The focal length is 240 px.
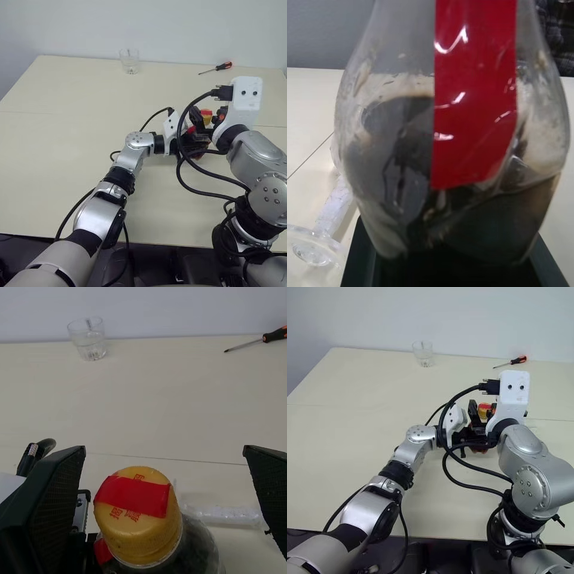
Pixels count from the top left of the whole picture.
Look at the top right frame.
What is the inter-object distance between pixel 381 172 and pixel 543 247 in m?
0.06

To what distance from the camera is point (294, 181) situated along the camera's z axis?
0.806ft

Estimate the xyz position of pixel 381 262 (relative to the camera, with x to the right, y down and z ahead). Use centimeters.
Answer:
(-1.3, 3.2, 6.2)

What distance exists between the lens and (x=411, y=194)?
65 mm

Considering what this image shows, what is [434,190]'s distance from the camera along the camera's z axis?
0.07 meters

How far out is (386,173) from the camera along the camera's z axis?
8.7cm

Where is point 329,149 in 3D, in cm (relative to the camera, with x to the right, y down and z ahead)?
(-13.2, 0.8, 30.0)

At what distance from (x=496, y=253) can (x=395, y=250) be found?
0.03 meters

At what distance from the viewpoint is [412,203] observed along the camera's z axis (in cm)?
6.3

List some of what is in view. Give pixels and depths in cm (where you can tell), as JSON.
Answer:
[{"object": "bottle", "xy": [403, 180]}, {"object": "dark drink", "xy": [486, 227], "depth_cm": 6.2}, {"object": "wine glass", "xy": [295, 251]}, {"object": "red label strip", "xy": [474, 102]}]

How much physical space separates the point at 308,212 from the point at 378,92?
0.13 m

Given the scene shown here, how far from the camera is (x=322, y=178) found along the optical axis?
253mm

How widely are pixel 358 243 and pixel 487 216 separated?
0.120ft

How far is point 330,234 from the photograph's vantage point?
175 millimetres

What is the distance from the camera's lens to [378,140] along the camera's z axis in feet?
0.45
